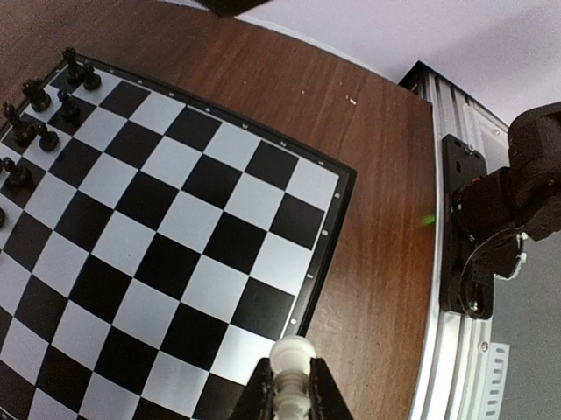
**Question:** Please determine how far apart the spot at pixel x=370, y=246 and the spot at pixel x=502, y=370 are. [mm]
**Answer:** 208mm

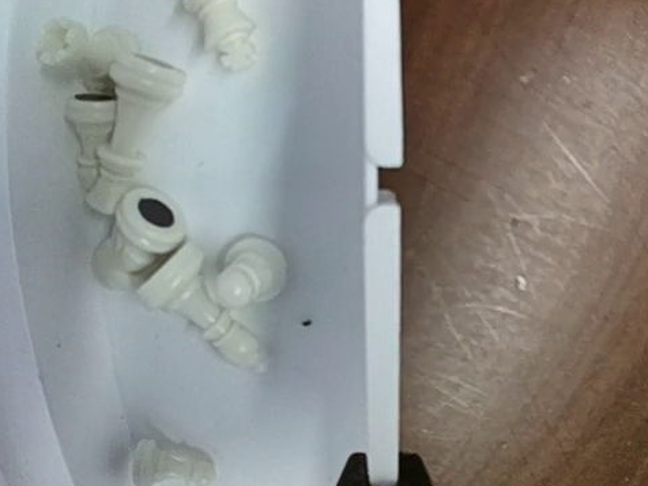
**Question:** Please determine how far apart the spot at pixel x=596, y=166 and the spot at pixel x=264, y=289 are. [mm]
**Answer:** 102mm

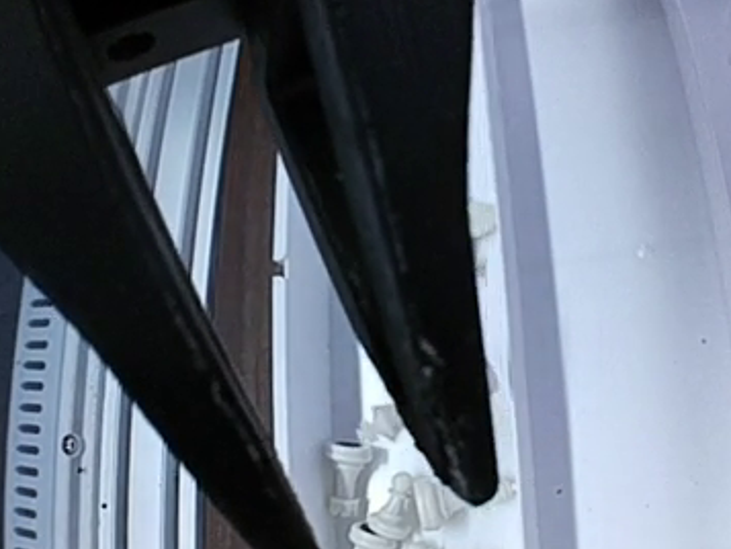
**Question:** Please determine how far apart the spot at pixel x=238, y=54 and the spot at pixel x=631, y=480 are. [mm]
**Answer:** 277mm

